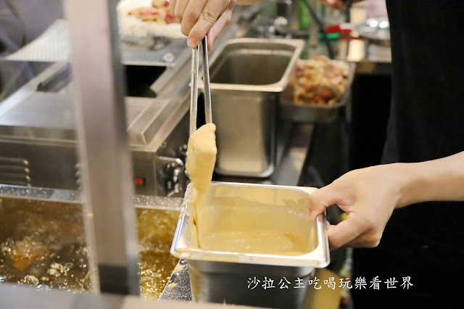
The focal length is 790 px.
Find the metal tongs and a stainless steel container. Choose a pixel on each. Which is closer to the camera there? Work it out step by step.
Metal tongs: pixel (196, 86), depth ≈ 81.9 cm
Stainless steel container: pixel (249, 102), depth ≈ 123.6 cm
Depths: 81.9 < 123.6
Closer to the camera: metal tongs
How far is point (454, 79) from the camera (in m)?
1.088
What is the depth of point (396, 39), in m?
1.165
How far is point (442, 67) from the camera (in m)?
1.096
